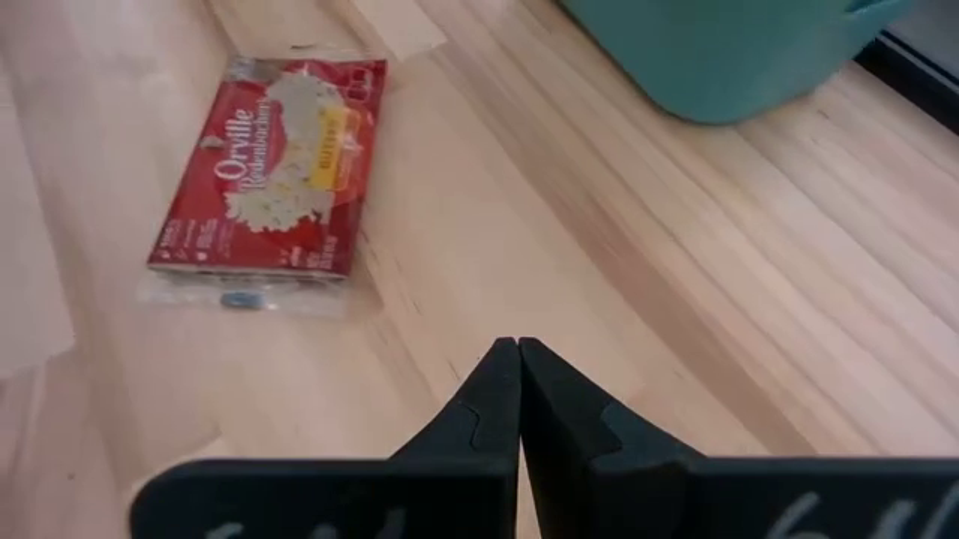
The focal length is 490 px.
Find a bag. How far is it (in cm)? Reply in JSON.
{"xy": [277, 165], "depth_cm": 27.6}
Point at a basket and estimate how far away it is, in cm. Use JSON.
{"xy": [736, 60], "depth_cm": 26.6}
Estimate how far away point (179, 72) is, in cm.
32.3
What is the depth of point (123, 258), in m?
0.256
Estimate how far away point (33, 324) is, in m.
0.237
